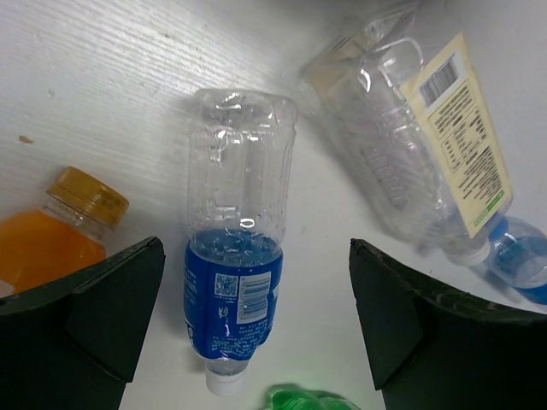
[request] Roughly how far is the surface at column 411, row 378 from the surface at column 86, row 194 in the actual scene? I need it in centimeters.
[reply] 16 cm
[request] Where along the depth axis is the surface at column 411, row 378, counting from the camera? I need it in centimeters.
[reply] 8 cm
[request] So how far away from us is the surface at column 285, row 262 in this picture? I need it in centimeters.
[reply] 28 cm
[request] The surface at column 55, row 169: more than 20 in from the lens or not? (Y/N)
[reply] N
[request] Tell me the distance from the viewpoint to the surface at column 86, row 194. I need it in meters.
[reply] 0.17 m
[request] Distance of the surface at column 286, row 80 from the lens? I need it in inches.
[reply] 10 in
